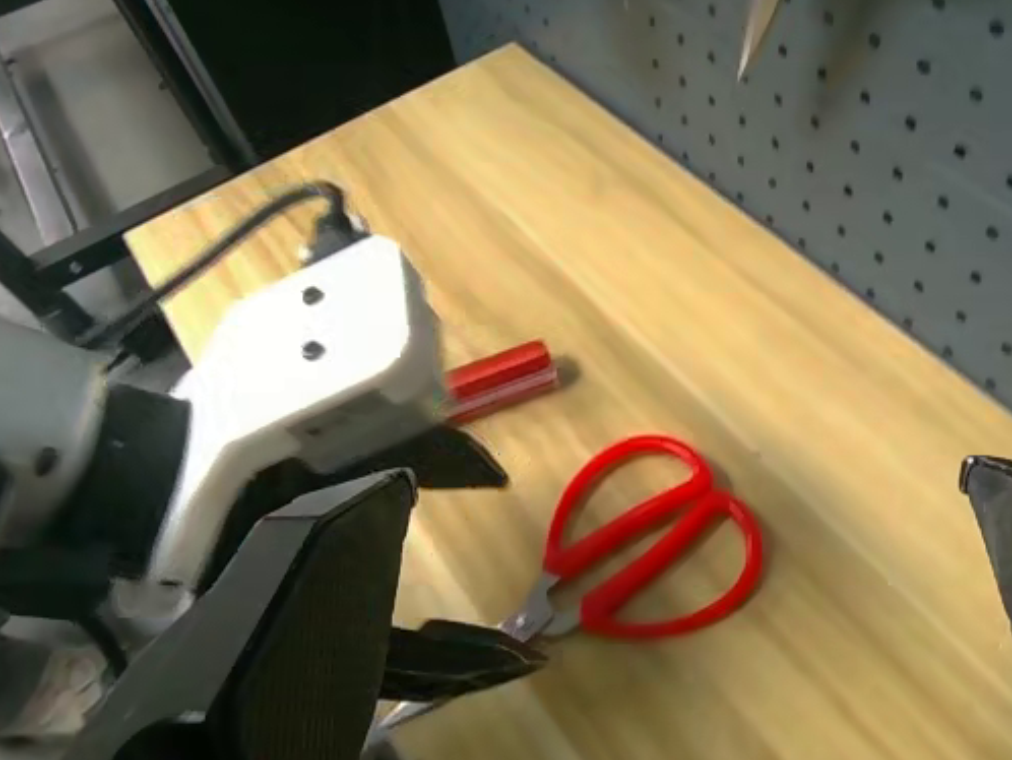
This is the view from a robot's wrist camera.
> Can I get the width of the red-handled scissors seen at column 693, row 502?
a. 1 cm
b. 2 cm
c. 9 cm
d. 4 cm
c.
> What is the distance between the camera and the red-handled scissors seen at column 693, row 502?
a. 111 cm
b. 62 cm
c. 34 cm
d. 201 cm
c.
